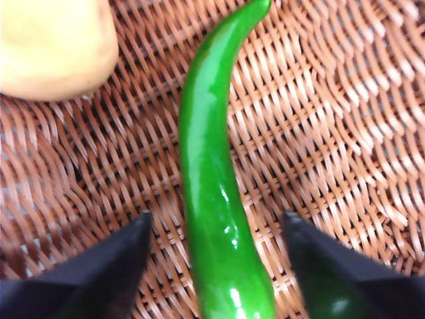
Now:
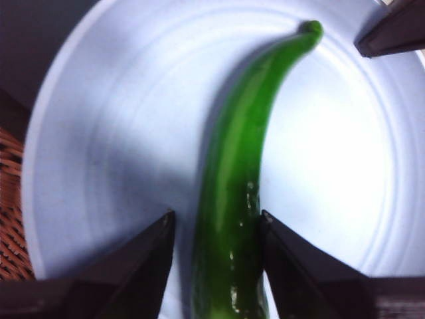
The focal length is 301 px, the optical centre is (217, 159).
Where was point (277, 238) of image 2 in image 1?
on the gripper
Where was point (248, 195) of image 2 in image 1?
moved
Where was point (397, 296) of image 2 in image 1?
on the gripper
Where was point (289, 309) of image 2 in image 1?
on the gripper
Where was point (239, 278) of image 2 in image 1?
moved
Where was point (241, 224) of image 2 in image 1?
moved
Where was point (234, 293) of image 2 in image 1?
moved
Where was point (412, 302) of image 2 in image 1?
on the gripper
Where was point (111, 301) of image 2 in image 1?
on the gripper
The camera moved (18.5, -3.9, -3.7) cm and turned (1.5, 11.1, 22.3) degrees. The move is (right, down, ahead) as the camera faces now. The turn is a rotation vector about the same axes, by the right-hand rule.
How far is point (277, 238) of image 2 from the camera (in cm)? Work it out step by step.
In image 1: it moves with the camera, so can't triangulate
Depth by eye ≈ 10.4 cm
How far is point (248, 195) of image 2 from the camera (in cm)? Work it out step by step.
In image 1: it moved, so can't triangulate
Depth by eye ≈ 12.2 cm
